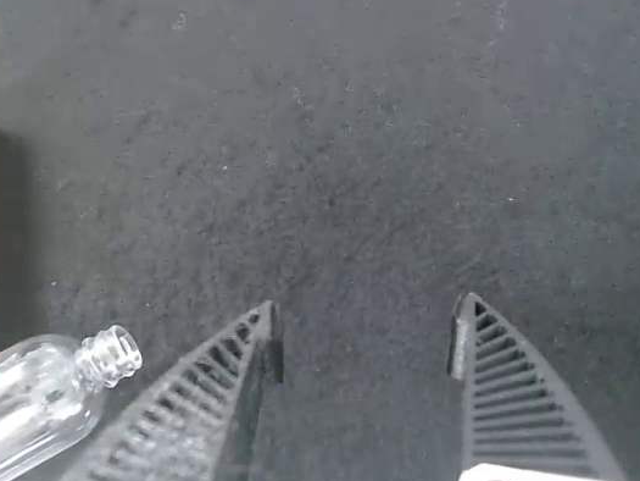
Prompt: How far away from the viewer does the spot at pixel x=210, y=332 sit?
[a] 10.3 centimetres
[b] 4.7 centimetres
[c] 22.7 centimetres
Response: [c] 22.7 centimetres

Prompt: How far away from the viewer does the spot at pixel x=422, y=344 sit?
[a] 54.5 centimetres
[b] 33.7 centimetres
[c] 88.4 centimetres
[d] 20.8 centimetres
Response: [d] 20.8 centimetres

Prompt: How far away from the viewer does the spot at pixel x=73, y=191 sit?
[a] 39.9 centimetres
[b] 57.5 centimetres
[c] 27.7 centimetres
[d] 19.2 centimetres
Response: [c] 27.7 centimetres

